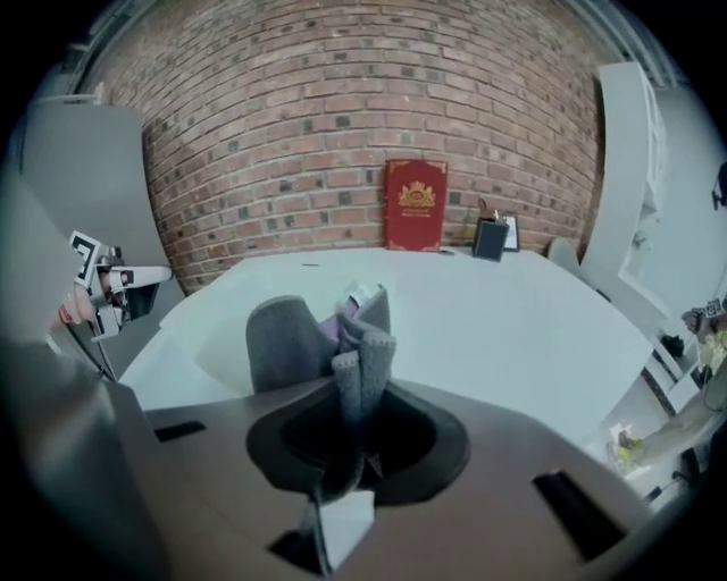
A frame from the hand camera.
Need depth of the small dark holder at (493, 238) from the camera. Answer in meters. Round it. I'd estimate 0.43 meters.
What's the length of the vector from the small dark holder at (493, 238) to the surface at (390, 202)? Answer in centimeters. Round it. It comes to 33 centimeters.
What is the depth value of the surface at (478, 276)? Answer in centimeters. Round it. 40 centimeters.
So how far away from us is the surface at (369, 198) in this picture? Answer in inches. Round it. Roughly 20 inches from the viewpoint.
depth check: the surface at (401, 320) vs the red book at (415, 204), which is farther The red book at (415, 204) sits farther back.
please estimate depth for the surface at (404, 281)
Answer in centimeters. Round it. Around 38 centimeters.
